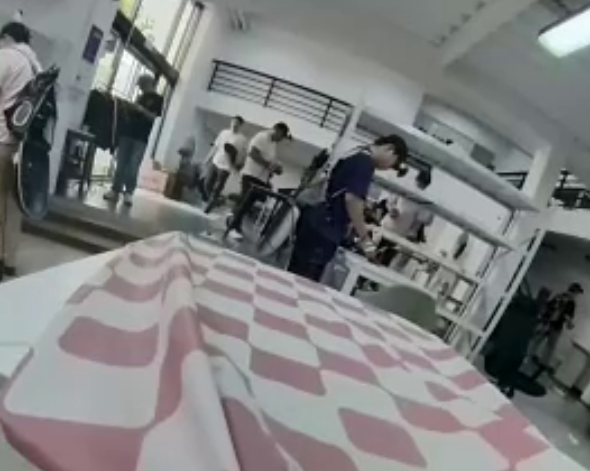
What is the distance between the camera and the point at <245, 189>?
4.40 m
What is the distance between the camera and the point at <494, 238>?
3.17 m
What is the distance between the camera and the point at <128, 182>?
4.43 m
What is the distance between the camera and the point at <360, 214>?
2.26 m
